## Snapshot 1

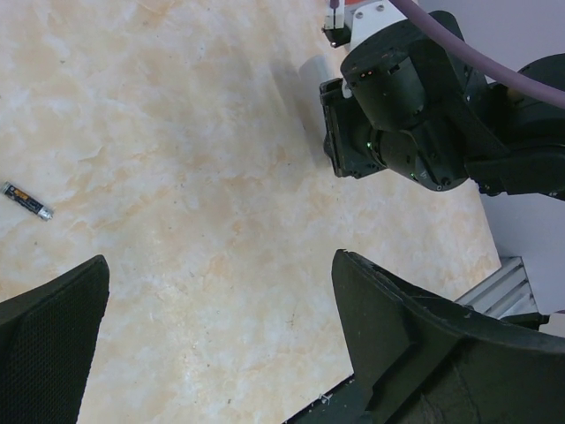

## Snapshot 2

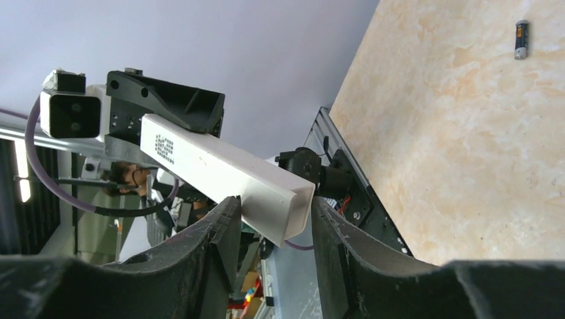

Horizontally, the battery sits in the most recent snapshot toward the right.
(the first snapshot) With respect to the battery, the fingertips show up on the right side of the frame.
